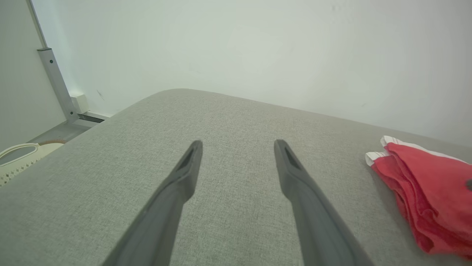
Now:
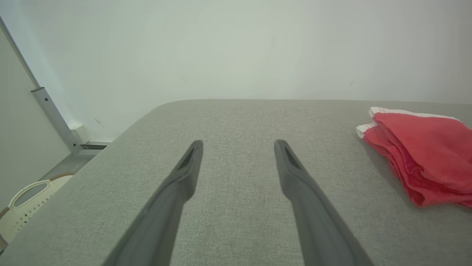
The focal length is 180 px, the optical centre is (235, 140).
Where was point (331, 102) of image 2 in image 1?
[342, 121]
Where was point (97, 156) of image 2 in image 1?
[91, 130]
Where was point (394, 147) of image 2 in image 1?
[404, 183]
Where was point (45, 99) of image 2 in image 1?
[51, 61]
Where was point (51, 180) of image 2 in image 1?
[40, 144]
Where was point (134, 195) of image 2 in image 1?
[119, 182]
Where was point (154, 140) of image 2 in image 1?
[152, 125]
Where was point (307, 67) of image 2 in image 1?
[323, 80]
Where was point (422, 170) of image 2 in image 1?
[436, 213]
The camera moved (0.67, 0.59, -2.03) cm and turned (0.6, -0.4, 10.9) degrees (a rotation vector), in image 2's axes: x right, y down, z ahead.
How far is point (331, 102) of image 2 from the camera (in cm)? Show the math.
In image 1: (342, 121)
Lens distortion: small
Corrected for the turn = (342, 121) rotated by (-0.6, 0.4, -10.9) degrees = (338, 103)
Shift in x = 338 - 331 = 7 px, too small to triangulate
Depth by eye ≈ 44.1 cm
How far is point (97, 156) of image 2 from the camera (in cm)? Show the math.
In image 1: (91, 130)
Lens distortion: small
Corrected for the turn = (91, 130) rotated by (-0.6, 0.4, -10.9) degrees = (94, 159)
Shift in x = 94 - 97 = -3 px, too small to triangulate
Depth by eye ≈ 34.4 cm
